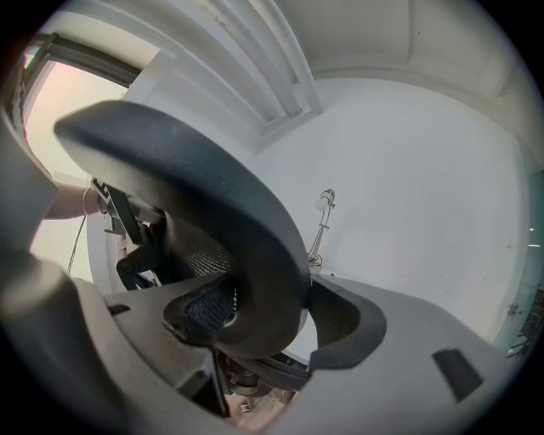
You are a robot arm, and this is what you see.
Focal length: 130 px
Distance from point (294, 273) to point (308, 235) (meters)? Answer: My estimate is 0.775 meters.
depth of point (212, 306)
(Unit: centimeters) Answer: Point (212, 306) sits about 6.3 centimeters away.
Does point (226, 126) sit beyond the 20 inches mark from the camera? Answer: Yep
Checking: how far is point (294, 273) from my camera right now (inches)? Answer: The camera is 2.6 inches from point (294, 273).
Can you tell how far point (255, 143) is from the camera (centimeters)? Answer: Depth: 112.8 centimeters.
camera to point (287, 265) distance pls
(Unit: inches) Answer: Depth: 2.5 inches.
